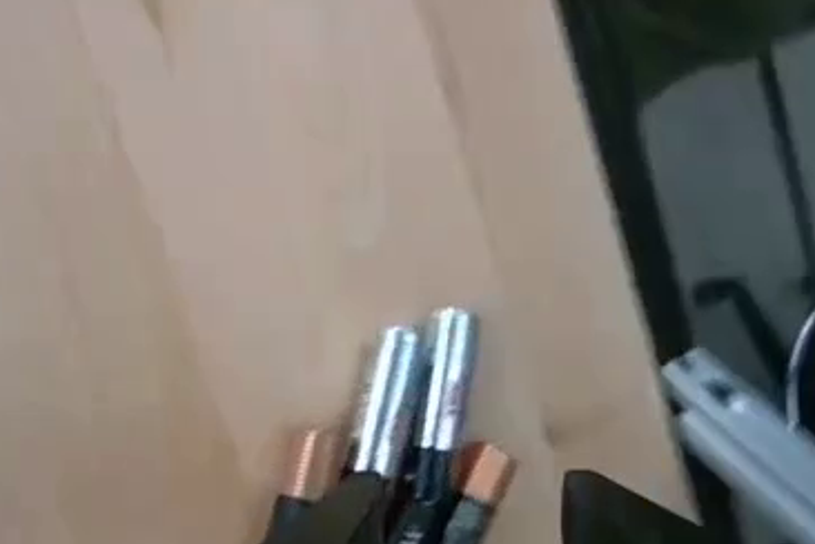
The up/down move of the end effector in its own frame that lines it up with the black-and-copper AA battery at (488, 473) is 3.1cm down.
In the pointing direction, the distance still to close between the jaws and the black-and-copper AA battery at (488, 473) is 7.1cm.
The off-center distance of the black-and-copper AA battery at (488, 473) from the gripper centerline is 0.8cm right.
